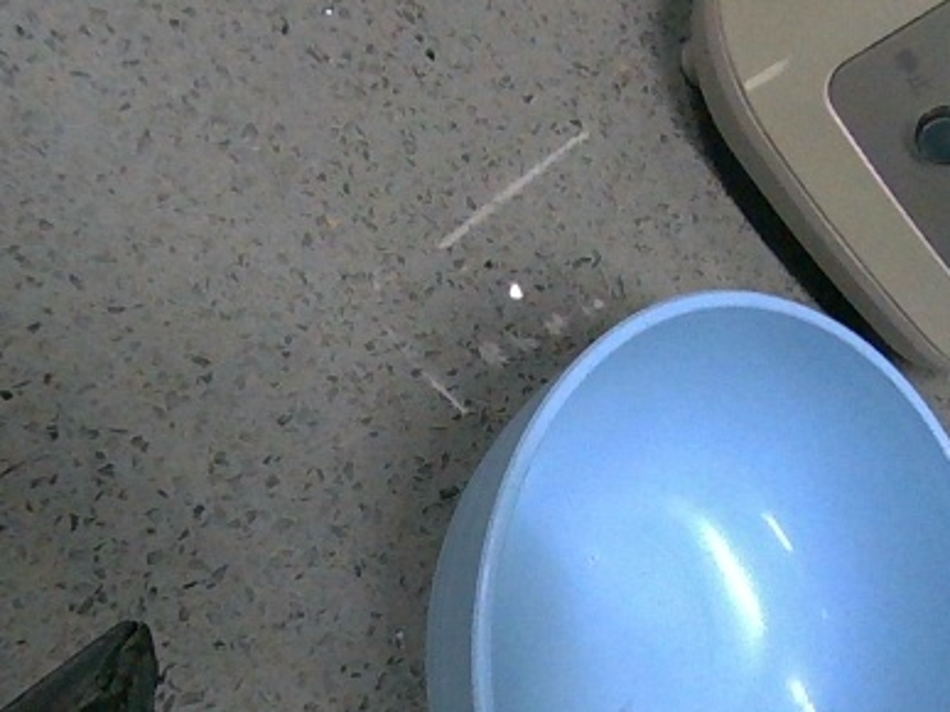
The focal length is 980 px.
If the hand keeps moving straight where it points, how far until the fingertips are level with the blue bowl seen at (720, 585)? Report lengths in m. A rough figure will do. ~0.12 meters.
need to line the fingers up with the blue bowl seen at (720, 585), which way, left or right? Right.
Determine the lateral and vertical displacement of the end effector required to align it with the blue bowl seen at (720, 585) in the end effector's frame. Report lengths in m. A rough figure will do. Right by 0.05 meters and down by 0.07 meters.
